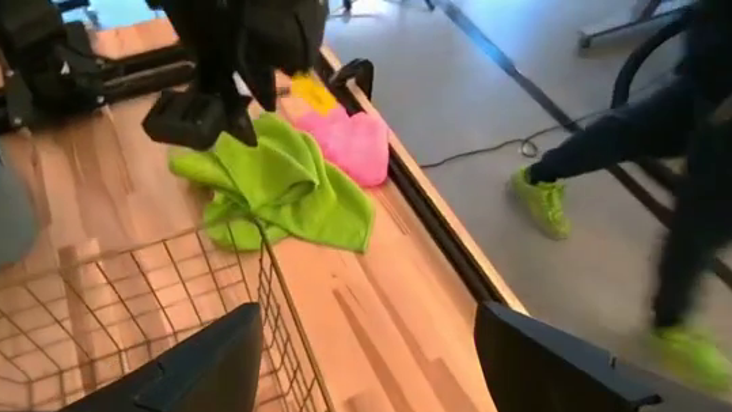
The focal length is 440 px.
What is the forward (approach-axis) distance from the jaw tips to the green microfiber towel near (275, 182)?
41.8 centimeters.

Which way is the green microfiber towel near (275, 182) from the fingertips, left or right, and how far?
Roughly 8.0 centimeters to the left.

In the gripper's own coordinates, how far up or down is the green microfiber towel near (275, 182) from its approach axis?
The gripper should go 5.9 centimeters down.

